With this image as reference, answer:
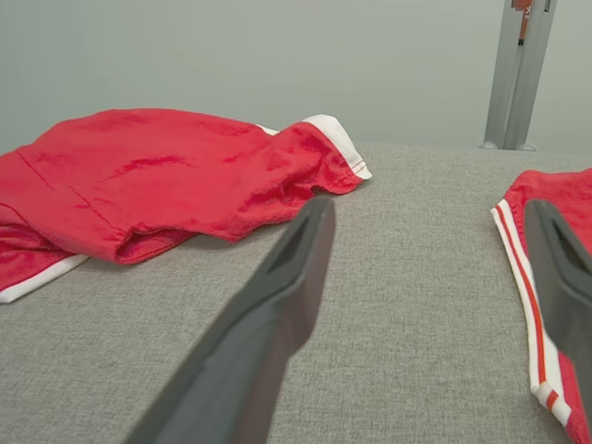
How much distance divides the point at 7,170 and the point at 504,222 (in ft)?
1.212

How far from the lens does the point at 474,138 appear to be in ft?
2.401

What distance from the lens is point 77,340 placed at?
0.905 ft

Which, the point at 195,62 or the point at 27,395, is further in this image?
the point at 195,62

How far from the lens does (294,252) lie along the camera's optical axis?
92 mm

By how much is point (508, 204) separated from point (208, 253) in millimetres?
206

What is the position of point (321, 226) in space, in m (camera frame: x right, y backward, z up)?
(0.005, -0.097, -0.001)

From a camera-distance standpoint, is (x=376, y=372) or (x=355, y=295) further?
(x=355, y=295)

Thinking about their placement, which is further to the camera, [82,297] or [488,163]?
[488,163]

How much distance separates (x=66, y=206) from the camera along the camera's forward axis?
33.3cm

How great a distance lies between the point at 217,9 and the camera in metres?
0.706

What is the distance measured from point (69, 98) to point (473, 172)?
0.701 m

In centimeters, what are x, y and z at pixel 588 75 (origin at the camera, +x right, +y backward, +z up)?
(46.1, -63.5, 23.4)

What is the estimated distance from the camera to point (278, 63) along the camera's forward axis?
734 mm

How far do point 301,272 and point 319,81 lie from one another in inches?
27.20

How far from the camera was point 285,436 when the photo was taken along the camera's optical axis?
21.4 cm

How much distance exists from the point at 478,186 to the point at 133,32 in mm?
610

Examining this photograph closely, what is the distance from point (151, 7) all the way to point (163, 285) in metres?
0.568

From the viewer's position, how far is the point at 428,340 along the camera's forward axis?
241 mm

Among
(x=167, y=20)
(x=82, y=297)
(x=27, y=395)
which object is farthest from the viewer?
(x=167, y=20)

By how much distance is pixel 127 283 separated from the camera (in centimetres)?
30.9

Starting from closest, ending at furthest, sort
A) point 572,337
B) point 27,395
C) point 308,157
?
point 572,337 → point 27,395 → point 308,157

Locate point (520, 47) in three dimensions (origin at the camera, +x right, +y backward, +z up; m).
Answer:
(0.343, -0.643, 0.274)
